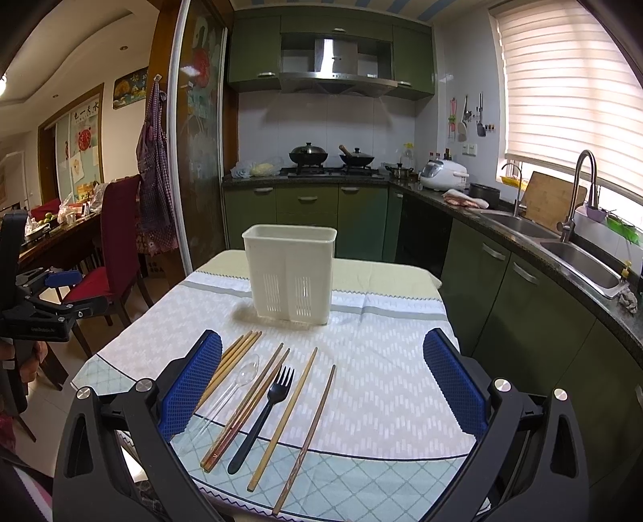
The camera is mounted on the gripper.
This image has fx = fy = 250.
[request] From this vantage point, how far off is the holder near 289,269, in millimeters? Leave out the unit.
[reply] 382
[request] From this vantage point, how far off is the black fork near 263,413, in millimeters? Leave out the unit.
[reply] 258
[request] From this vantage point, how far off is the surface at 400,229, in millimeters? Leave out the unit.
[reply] 1659
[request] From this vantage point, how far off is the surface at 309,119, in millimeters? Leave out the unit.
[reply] 2025
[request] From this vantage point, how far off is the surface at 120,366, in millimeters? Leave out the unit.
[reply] 288
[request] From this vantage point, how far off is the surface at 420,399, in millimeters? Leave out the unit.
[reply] 278
